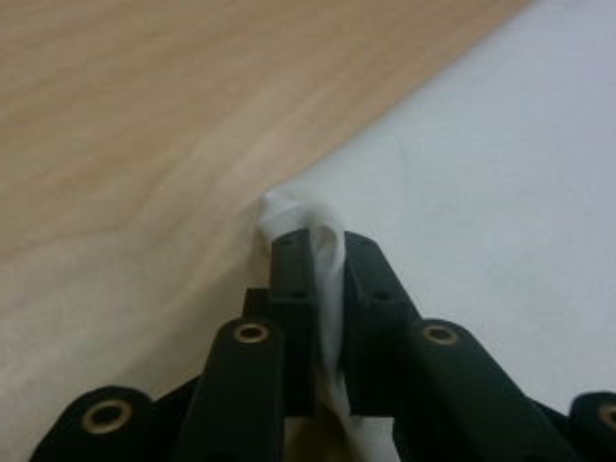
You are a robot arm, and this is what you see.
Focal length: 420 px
depth of the cloth at (x=526, y=193)	144 millimeters
the surface at (x=16, y=79) depth	130 millimeters
the surface at (x=47, y=422) distance to camera	89 millimeters
camera-to-surface at (x=72, y=172) distance	119 millimeters
the surface at (x=68, y=391) vs the surface at (x=497, y=52) nearer	The surface at (x=68, y=391)
distance from camera to the surface at (x=297, y=224)	105 millimeters
camera depth of the surface at (x=351, y=416)	77 millimeters
